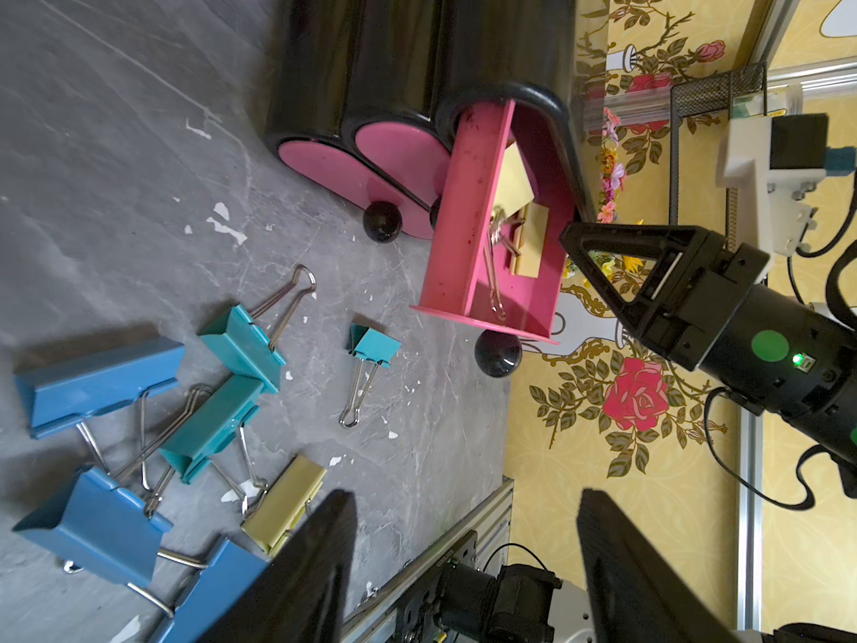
[request] What gripper opening do I need for the black knob at x=498, y=348?
[reply] Roughly 28 mm.
[request] Which is further off, the pale yellow binder clip at x=284, y=506 or the teal clip at x=228, y=411?
[reply] The pale yellow binder clip.
[request] In this picture, how far from the camera is the black knob at x=498, y=348?
[reply] Roughly 222 mm.
[request] Quick check: how far is the black knob at x=498, y=348 from the pale yellow binder clip at x=284, y=506?
[reply] Roughly 169 mm.
